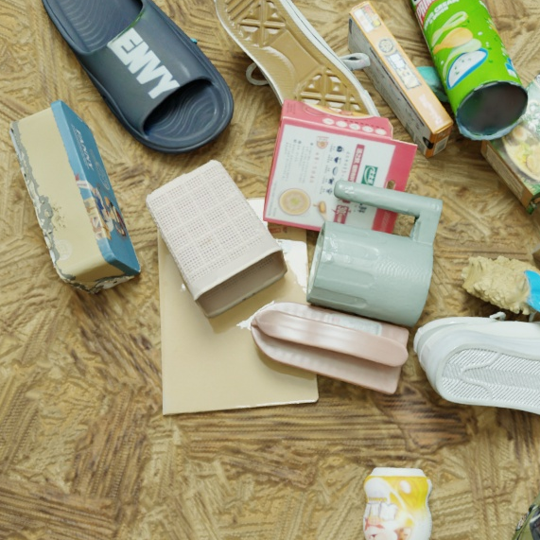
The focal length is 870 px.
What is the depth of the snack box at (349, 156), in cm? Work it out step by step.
Edge pixels: (273, 159), (407, 184)
Real span ≈ 12.9 cm
Span in pixels = √((407 - 273)² + (184 - 159)²) = 136 px
Distance = focal length × real span / span in pixels = 870 × 12.9 / 136 = 82.5 cm
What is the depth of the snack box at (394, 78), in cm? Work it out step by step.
Edge pixels: (350, 12), (445, 147)
Real span ≈ 16.7 cm
Span in pixels = √((445 - 350)² + (147 - 12)²) = 165 px
Distance = focal length × real span / span in pixels = 870 × 16.7 / 165 = 88.1 cm
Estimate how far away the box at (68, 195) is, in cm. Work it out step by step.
Edge pixels: (41, 111), (105, 289)
Real span ≈ 17.8 cm
Span in pixels = √((105 - 41)² + (289 - 111)²) = 189 px
Distance = focal length × real span / span in pixels = 870 × 17.8 / 189 = 81.9 cm
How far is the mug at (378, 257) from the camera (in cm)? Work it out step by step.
Edge pixels: (389, 189), (362, 316)
Real span ≈ 12.1 cm
Span in pixels = √((389 - 362)² + (316 - 189)²) = 130 px
Distance = focal length × real span / span in pixels = 870 × 12.1 / 130 = 81.0 cm
